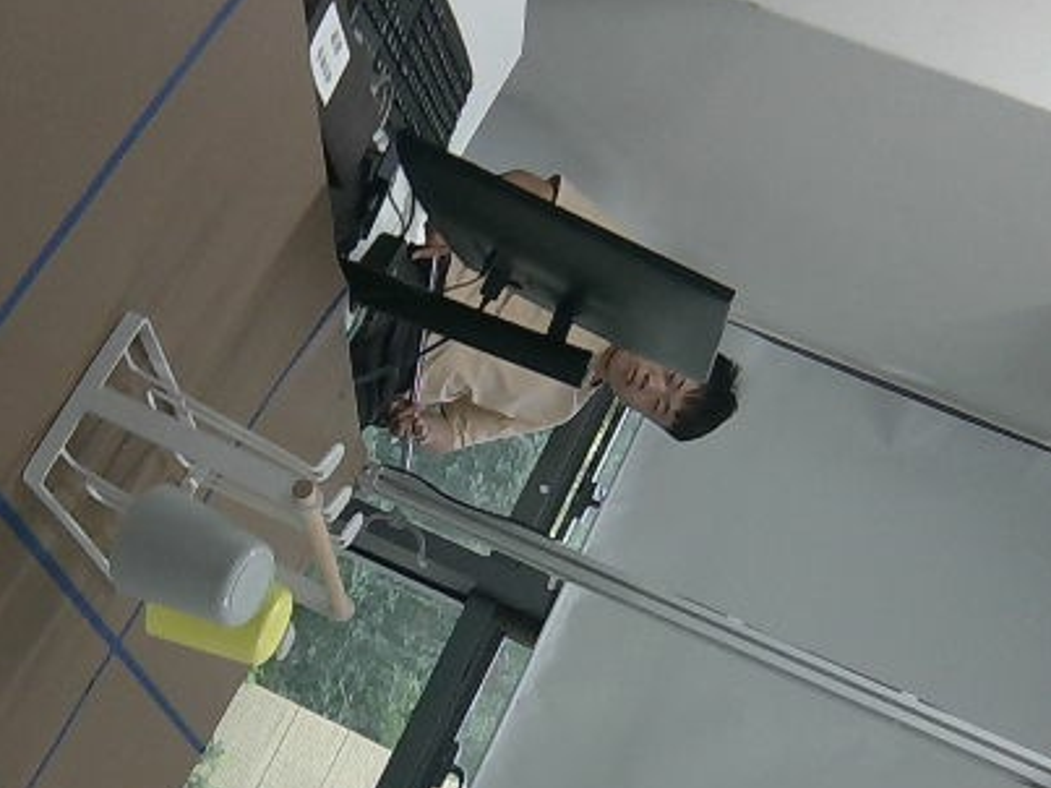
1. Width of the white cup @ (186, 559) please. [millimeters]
Around 63mm, I'd say.
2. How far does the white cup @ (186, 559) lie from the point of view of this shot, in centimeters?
About 73.7cm.
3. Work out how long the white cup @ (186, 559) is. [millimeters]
Probably 98mm.
